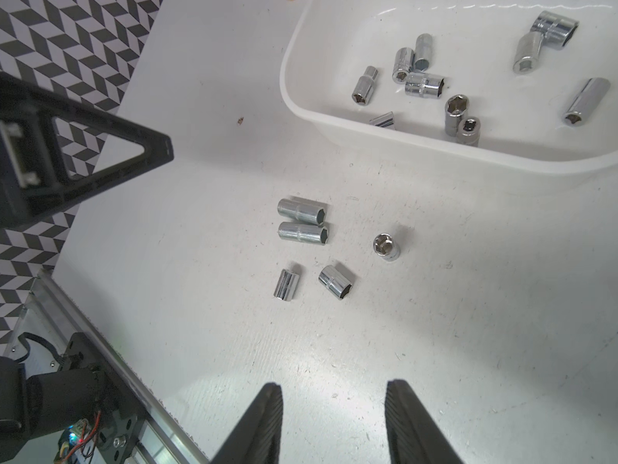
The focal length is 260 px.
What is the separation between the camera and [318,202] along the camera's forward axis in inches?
9.75

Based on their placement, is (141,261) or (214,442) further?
(141,261)

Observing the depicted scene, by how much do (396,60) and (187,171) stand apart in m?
0.269

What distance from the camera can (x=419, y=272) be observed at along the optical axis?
0.653 feet

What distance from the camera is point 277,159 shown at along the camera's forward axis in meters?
0.279

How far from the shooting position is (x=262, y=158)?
289 mm

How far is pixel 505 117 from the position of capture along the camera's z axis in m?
0.198

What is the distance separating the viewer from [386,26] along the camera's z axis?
258mm

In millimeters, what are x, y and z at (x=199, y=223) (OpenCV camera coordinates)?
(-130, -9, 311)

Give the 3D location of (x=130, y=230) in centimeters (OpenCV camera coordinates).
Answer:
(-25.5, -0.1, 37.1)

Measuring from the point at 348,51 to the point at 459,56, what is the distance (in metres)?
0.105

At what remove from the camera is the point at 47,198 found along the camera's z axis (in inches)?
5.23

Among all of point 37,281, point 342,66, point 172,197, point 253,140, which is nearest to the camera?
point 342,66

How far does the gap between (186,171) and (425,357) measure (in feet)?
1.084

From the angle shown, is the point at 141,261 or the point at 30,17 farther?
the point at 30,17

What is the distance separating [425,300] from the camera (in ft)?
0.633

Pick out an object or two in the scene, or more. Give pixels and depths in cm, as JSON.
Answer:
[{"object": "sockets", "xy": [303, 225], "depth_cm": 24.2}]

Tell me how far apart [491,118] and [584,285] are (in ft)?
0.406
